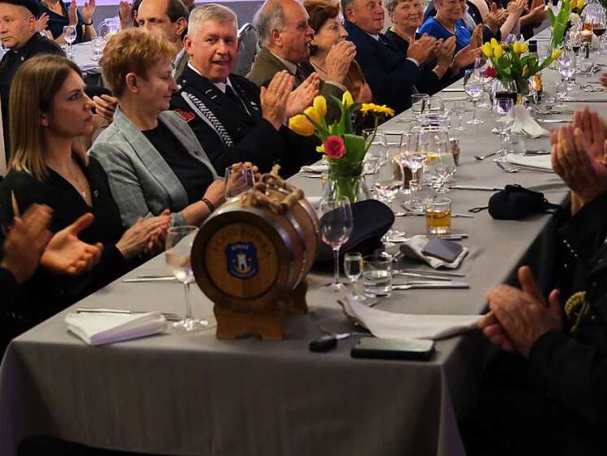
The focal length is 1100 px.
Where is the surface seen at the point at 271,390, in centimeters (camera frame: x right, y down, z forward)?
(-6, 31, 214)

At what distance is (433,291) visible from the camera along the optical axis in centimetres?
249

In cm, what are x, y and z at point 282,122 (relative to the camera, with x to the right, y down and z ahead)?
(-9, -43, 454)

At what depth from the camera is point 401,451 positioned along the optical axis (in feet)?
6.79

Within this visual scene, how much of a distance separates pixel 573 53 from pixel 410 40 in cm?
131

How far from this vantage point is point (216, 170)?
436 cm

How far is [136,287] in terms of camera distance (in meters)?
2.63

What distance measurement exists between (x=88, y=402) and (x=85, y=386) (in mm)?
36

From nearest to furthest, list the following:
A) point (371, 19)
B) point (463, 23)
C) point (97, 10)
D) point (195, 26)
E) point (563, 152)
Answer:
point (563, 152)
point (195, 26)
point (371, 19)
point (463, 23)
point (97, 10)

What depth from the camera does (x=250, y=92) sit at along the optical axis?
4.89 meters

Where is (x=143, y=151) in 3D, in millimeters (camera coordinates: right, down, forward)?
(-542, -259, 3738)

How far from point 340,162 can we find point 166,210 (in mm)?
788

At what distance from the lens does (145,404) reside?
222cm

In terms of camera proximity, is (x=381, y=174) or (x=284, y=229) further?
(x=381, y=174)

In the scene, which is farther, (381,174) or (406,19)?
(406,19)

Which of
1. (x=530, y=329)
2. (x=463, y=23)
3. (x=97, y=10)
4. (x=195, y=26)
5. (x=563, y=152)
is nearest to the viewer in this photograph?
(x=530, y=329)

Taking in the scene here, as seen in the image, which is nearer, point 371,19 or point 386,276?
point 386,276

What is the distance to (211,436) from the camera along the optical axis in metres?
2.19

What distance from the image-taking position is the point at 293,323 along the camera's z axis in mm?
2298

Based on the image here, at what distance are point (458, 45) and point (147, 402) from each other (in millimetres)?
6168

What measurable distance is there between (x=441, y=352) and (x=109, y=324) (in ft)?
2.24

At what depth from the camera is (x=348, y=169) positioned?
291 cm

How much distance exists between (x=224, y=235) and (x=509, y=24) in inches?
273
